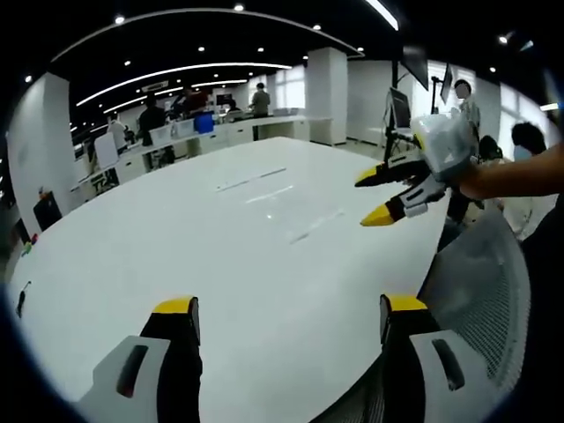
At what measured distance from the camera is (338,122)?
4250 millimetres

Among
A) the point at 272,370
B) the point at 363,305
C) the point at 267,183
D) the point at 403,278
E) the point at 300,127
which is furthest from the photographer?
the point at 300,127

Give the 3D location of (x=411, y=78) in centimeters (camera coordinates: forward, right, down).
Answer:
(274.2, 290.7, -311.5)

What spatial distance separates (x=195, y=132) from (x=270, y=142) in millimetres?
1582

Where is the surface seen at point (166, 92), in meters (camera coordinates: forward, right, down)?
(3.983, -3.726, -3.709)

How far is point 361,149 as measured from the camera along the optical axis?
414.7cm

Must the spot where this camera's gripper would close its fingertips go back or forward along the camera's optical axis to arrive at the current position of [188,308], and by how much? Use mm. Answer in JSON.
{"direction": "back", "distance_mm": 43}

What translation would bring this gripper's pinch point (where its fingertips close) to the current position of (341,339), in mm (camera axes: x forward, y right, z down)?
(69, 73, 114)

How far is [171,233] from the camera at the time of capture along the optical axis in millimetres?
389

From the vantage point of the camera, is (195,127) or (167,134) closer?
(167,134)

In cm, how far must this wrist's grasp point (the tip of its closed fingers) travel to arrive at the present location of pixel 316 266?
19.5

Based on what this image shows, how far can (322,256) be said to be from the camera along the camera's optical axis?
0.328 m

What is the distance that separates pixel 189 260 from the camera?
320 mm

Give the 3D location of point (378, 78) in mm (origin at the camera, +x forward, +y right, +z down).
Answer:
(3405, 2318, -3395)

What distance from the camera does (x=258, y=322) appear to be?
0.728ft

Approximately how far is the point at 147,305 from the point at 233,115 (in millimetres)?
3930

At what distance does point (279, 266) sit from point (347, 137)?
5.374 metres

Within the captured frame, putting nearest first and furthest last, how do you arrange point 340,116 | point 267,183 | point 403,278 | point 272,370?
1. point 272,370
2. point 403,278
3. point 267,183
4. point 340,116

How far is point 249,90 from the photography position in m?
5.578

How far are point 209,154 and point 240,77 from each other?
6186 millimetres

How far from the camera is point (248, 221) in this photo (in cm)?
42.6

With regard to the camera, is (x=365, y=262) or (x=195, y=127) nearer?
(x=365, y=262)

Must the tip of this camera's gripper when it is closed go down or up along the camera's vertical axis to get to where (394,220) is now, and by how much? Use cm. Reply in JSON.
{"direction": "up", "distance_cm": 4.0}

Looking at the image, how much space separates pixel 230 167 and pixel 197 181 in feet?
0.539

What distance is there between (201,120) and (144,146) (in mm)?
974

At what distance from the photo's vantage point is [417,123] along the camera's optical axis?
0.535ft

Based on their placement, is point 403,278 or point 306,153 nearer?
point 403,278
